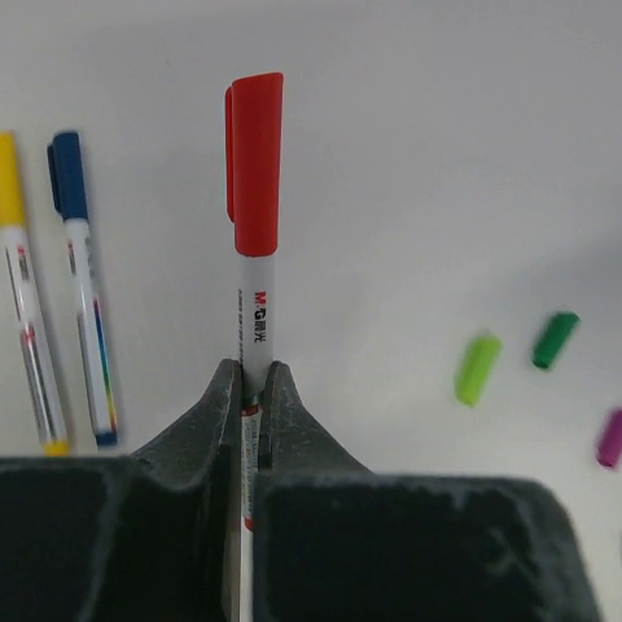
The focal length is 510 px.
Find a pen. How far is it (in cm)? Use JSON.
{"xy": [65, 149], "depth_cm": 22.7}
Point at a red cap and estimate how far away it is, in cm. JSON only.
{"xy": [258, 93], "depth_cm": 10.7}
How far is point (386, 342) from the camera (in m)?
0.276
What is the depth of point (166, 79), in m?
0.257
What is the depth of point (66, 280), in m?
0.226
